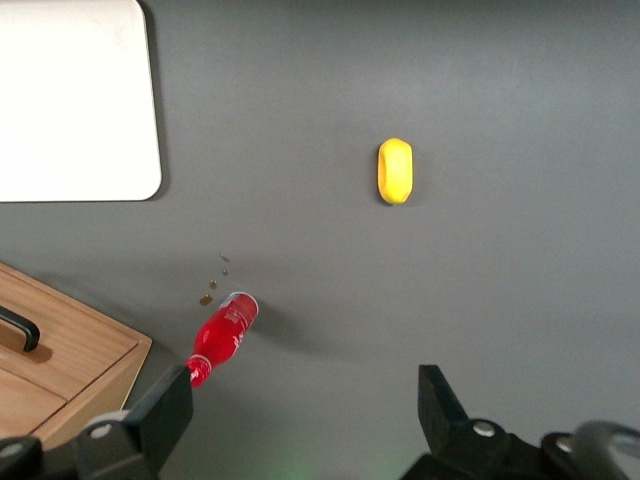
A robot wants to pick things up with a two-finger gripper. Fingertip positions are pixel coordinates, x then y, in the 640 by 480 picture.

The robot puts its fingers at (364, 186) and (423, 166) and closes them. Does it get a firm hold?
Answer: Yes

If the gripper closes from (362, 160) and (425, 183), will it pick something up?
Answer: Yes

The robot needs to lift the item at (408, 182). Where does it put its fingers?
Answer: [[370, 172], [416, 169]]

